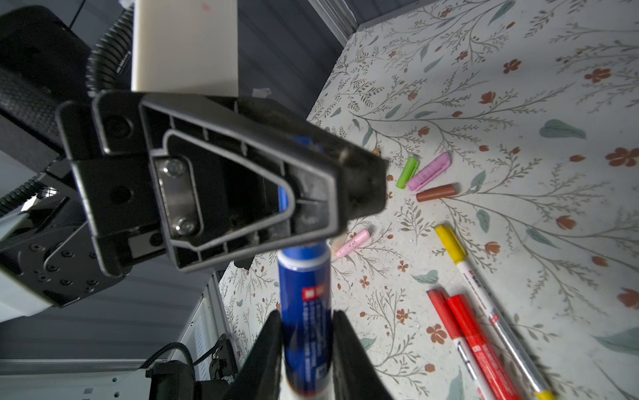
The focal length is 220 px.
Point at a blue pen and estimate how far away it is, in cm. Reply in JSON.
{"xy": [304, 304], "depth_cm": 7.2}
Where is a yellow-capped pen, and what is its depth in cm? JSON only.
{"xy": [449, 242], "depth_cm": 23.0}
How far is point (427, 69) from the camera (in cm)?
34.9
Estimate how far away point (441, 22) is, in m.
0.365
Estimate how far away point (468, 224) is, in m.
0.233
